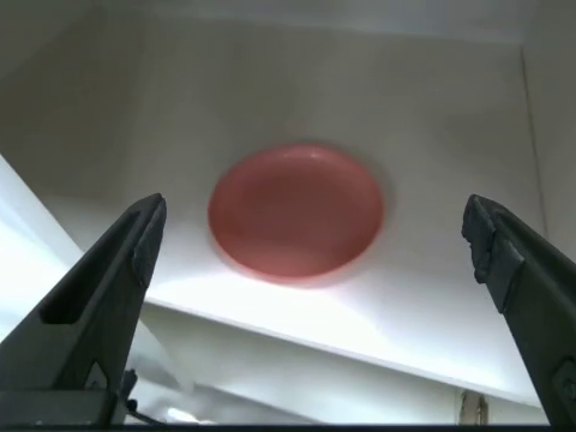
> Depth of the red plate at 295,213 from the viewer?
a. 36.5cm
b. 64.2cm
a
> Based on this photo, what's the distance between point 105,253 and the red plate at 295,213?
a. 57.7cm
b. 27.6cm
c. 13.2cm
b
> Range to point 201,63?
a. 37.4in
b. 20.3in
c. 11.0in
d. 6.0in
b
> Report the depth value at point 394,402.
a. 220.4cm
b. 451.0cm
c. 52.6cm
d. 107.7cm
c
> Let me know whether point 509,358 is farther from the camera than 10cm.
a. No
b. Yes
b
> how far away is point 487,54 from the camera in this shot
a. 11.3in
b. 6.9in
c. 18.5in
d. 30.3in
c
